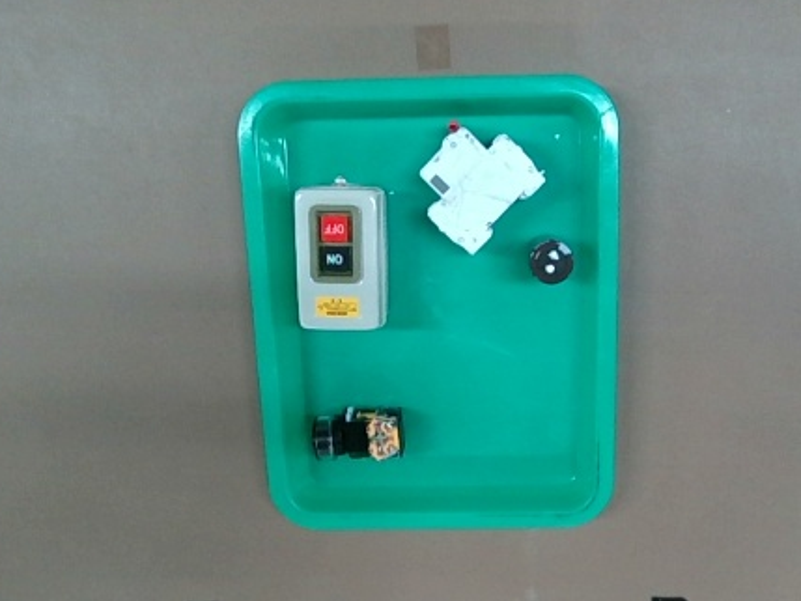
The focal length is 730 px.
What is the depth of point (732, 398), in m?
0.564
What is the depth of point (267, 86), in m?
0.497
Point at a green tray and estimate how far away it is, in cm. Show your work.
Position in the image: (499, 361)
Edges: (427, 78), (438, 526)
Size in the image = √((438 − 427)² + (526 − 78)²) = 448 px
Real size ≈ 33.1 cm
Distance from the camera = focal length × real size / size in the image = 730 × 33.1 / 448 = 53.9 cm
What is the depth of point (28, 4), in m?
0.511
